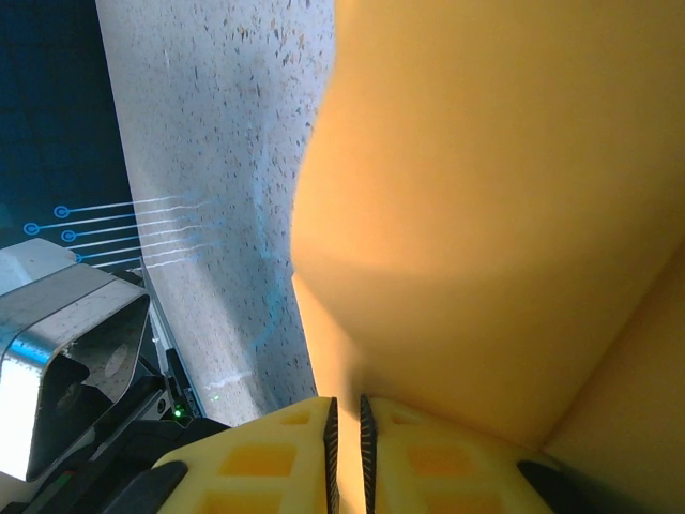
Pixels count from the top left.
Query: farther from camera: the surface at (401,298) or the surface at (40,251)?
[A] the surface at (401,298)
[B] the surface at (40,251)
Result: [B]
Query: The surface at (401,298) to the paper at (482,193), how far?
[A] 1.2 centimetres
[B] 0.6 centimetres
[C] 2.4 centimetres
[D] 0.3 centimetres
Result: [C]
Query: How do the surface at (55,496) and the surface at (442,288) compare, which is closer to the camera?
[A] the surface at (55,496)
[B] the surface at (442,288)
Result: [B]
